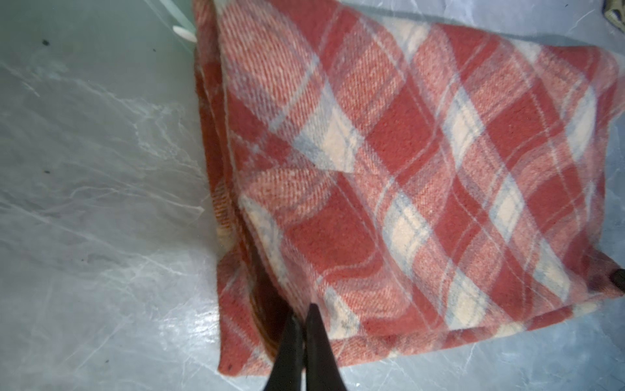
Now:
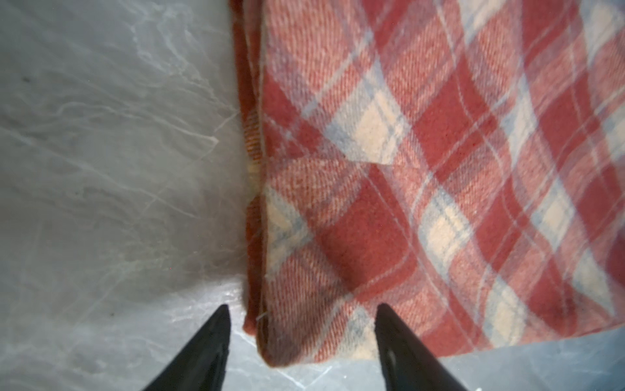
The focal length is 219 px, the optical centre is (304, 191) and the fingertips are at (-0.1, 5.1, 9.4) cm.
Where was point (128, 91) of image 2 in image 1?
[129, 174]
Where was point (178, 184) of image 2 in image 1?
[168, 248]
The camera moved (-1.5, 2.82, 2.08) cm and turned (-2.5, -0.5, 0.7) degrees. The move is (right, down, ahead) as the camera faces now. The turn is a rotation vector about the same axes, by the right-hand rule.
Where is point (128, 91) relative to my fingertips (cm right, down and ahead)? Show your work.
Match in image 1: (129, 174)
Lens distortion: small
Corrected for the turn = (129, 174) rotated by (2.5, 0.5, -0.7) degrees = (131, 167)
Parallax in y = 167 - 91 = 76 px
Pixels from centre = 167 - 191 = -24 px
Depth = (focal length · move down - pixels from centre · move ahead) / parallax = (219 · 2.82 - (-24) · 2.08) / 76 = (617.58 - (-49.92)) / 76 = 667.5 / 76 = 8.8 cm
Right of the camera ≈ -7.1 cm
Down from the camera ≈ -3.8 cm
Offset = (right, down, depth) - fingertips = (-7.1, -3.8, 8.8) - (-0.1, 5.1, 9.4) = (-7.0, -8.9, -0.6) cm
Between the fingers? no
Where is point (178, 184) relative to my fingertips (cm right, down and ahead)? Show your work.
Match in image 1: (168, 248)
Lens distortion: small, but non-square pixels can throw off triangulation
Depth ≈ 10.4 cm
Right of the camera = (x - centre x) · depth / focal length = (178 - 304) · 10.4 / 219 = -6.0 cm
Down from the camera = (y - centre y) · depth / focal length = (184 - 191) · 10.4 / 219 = -0.3 cm
Offset = (right, down, depth) - fingertips = (-6.0, -0.3, 10.4) - (-0.1, 5.1, 9.4) = (-5.9, -5.4, 1.0) cm
Between the fingers? no
